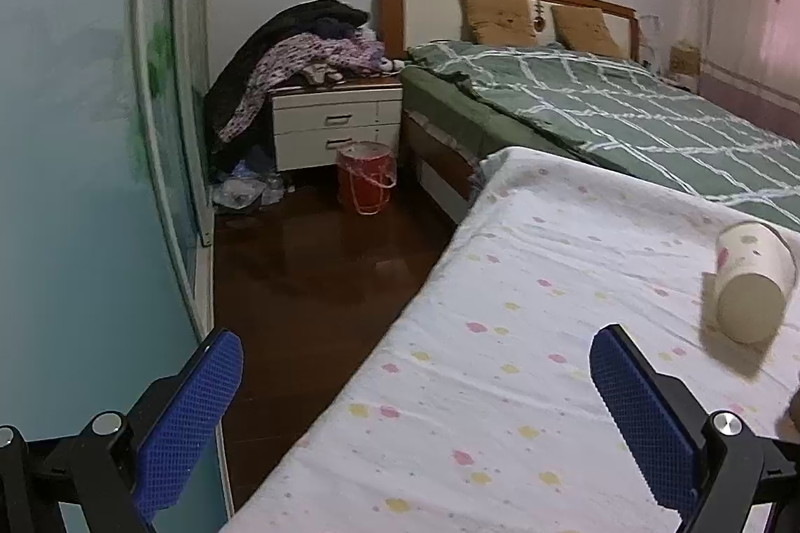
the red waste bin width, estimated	0.8 feet
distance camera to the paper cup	0.7 feet
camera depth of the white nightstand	6.1 feet
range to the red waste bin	5.9 feet
